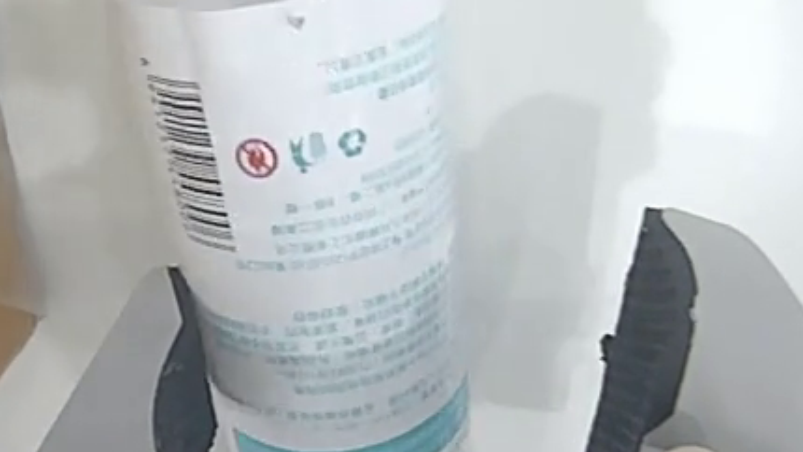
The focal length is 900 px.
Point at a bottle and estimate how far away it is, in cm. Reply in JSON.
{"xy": [284, 12], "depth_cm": 9.0}
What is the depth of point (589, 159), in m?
0.136
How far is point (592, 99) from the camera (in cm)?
13.1
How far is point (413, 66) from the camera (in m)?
0.099
